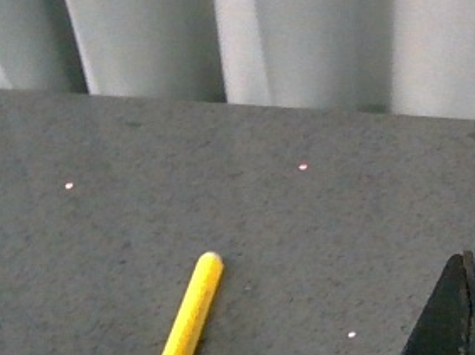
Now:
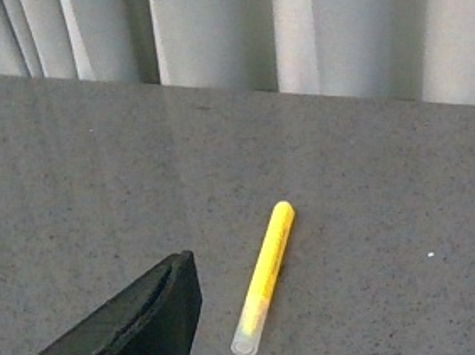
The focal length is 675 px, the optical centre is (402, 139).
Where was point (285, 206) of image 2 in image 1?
[211, 258]
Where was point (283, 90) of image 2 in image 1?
[230, 99]
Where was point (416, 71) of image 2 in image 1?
[384, 78]
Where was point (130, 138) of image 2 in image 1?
[42, 164]
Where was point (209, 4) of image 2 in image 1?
[138, 2]
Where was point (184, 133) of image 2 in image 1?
[106, 157]
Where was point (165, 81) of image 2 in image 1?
[94, 90]
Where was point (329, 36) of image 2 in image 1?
[278, 40]
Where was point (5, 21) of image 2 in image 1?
out of view
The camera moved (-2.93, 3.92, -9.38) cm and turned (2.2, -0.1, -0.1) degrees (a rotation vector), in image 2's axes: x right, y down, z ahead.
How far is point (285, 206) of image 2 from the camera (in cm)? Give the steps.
Same point in image 1: (211, 258)
Lens distortion: small
Without the rotation = (211, 258) rotated by (-2.2, 0.1, 0.1) degrees = (211, 285)
Disparity in y = 285 - 206 = 79 px
Pixels from centre = 285 - 139 = 146 px
Depth = (focal length * move down - pixels from centre * move ahead) / disparity = (675 * 3.92 - 146 * (-9.38)) / 79 = (2646 - (-1369.48)) / 79 = 4015.48 / 79 = 50.8 cm
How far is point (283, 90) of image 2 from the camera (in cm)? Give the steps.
Same point in image 1: (230, 99)
Lens distortion: small
Without the rotation = (230, 99) rotated by (-2.2, 0.1, 0.1) degrees = (232, 125)
Disparity in x = 232 - 283 = -51 px
Pixels from centre = 232 - 402 = -170 px
Depth = (focal length * move right - pixels from centre * move ahead) / disparity = (675 * (-2.93) - (-170) * (-9.38)) / (-51) = (-1977.75 - 1594.6) / (-51) = -3572.35 / (-51) = 70.0 cm
